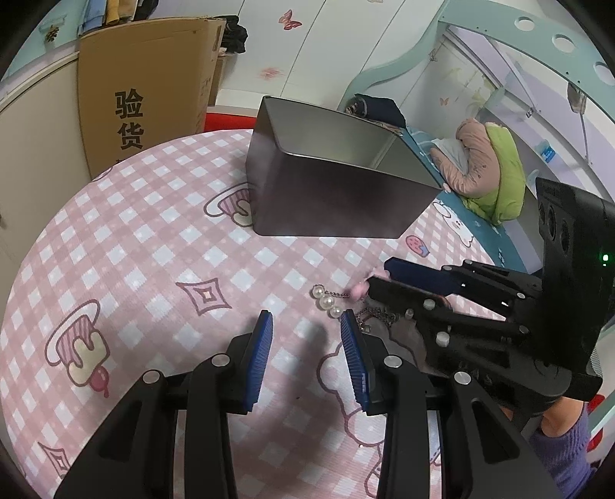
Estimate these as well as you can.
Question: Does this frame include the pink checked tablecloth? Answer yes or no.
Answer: yes

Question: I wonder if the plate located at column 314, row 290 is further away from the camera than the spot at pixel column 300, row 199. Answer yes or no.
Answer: not found

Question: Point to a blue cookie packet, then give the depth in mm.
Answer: not in frame

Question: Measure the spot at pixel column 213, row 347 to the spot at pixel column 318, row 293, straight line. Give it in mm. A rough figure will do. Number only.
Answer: 76

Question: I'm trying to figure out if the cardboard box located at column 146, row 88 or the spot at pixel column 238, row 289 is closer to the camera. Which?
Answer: spot at pixel column 238, row 289

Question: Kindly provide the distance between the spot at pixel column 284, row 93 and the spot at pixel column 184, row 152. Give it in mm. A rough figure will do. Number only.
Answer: 1366

